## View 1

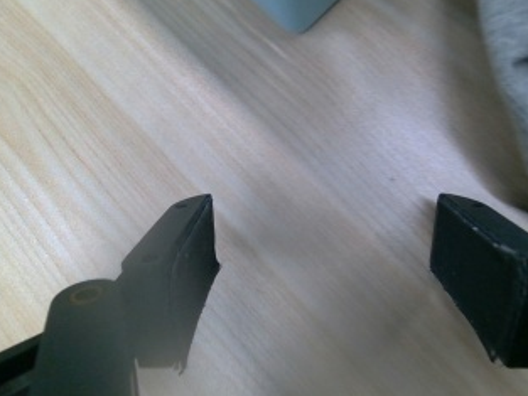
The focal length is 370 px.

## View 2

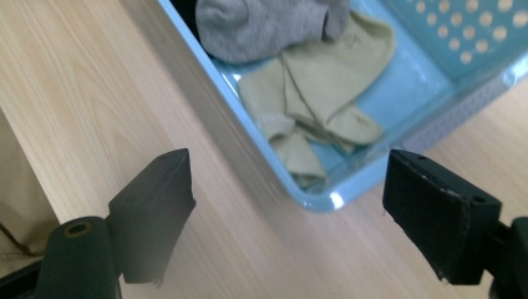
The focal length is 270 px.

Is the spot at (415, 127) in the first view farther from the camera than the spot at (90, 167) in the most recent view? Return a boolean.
false
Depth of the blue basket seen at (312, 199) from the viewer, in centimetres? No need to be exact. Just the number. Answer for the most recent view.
14
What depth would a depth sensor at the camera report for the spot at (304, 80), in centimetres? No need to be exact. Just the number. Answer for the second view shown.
23
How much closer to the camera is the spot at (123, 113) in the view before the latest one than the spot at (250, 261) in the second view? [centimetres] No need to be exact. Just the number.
8
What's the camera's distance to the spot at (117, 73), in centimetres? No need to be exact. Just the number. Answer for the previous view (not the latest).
13
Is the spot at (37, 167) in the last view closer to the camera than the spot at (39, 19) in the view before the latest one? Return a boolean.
false
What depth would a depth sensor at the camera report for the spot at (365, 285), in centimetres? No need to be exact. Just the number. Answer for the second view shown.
21
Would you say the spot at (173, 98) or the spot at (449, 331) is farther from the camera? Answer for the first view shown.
spot at (173, 98)
